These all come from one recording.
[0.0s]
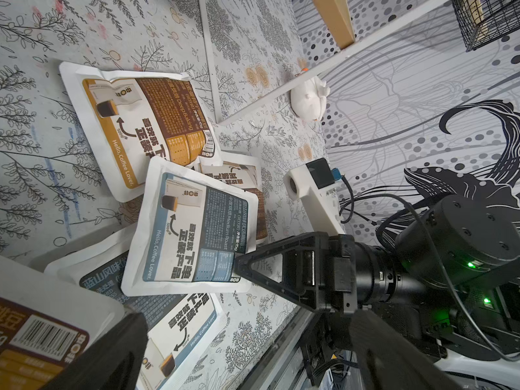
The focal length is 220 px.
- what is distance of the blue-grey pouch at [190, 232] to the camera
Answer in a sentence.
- The estimated depth of the blue-grey pouch at [190, 232] from the camera is 7.2 in.
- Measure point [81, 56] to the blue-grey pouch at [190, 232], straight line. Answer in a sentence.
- As the crow flies, point [81, 56] to the blue-grey pouch at [190, 232] is 6.1 in.
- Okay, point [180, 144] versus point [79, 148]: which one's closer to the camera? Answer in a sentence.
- Between point [180, 144] and point [79, 148], the one closer to the camera is point [79, 148].
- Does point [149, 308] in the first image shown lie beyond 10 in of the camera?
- no
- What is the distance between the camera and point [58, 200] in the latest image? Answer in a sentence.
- The image puts point [58, 200] in the latest image at a depth of 5.3 in.
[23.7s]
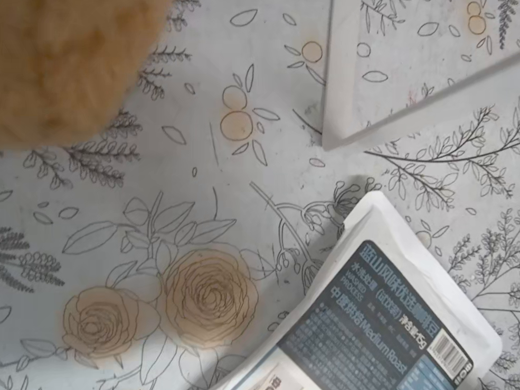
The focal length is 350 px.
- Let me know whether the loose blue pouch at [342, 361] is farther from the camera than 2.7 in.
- yes
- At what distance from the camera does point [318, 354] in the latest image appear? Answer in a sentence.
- The depth of point [318, 354] in the latest image is 5.4 in.
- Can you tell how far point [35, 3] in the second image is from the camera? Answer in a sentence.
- The distance between the lens and point [35, 3] in the second image is 2.7 in.
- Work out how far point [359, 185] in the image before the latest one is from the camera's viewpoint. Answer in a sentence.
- Point [359, 185] in the image before the latest one has a depth from the camera of 26.0 in.
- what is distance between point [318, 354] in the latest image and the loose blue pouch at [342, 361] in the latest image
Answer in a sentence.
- distance from point [318, 354] in the latest image to the loose blue pouch at [342, 361] in the latest image is roughly 0.5 in
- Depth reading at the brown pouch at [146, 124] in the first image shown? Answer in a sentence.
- The depth at the brown pouch at [146, 124] in the first image shown is 6.8 in.
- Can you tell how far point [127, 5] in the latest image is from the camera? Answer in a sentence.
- Point [127, 5] in the latest image sits 3.4 in from the camera.
